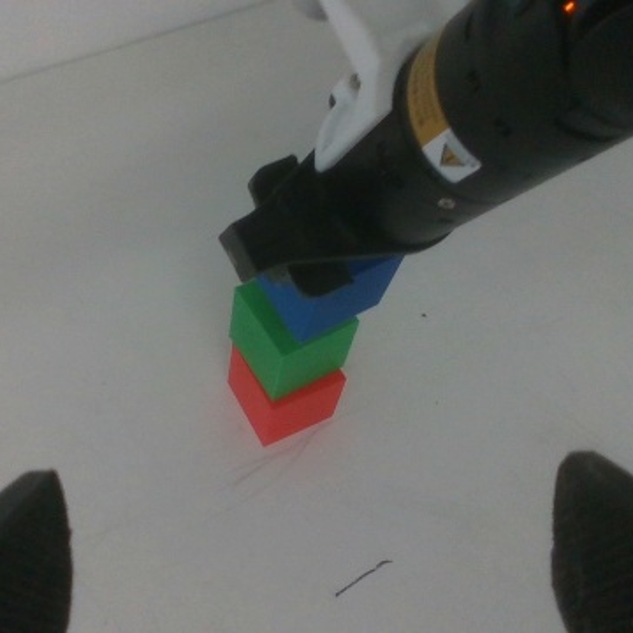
Q1. In this picture, the green cube at pixel [278, 334] is left of the gripper or right? Format: JSON
A1. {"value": "left"}

Q2. From this vantage point, how far off is the green cube at pixel [278, 334]? In cm, please. A rough figure will do. Format: JSON
A2. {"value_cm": 43}

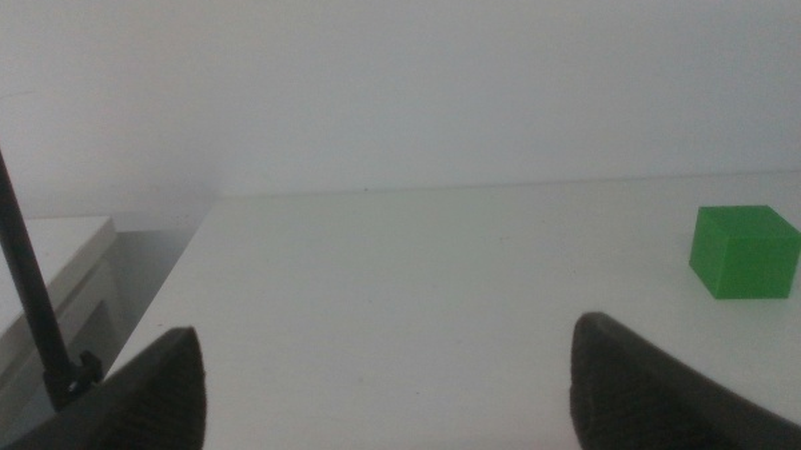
Q3. In this picture, the thin black rod at pixel [7, 223] is left of the gripper or right? Format: JSON
A3. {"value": "left"}

Q4. From this vantage point, how far off is the thin black rod at pixel [7, 223]? In cm, please. A rough figure will do. Format: JSON
A4. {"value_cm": 40}

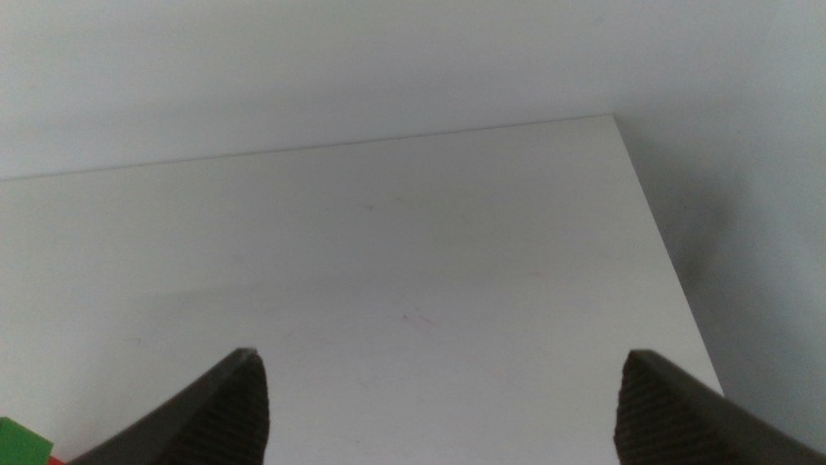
Q5. In this picture, the green cube at pixel [20, 443] is left of the gripper or right? Format: JSON
A5. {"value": "left"}

Q6. From this vantage point, how far off is the green cube at pixel [20, 443]? In cm, please. A rough figure will do. Format: JSON
A6. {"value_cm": 35}

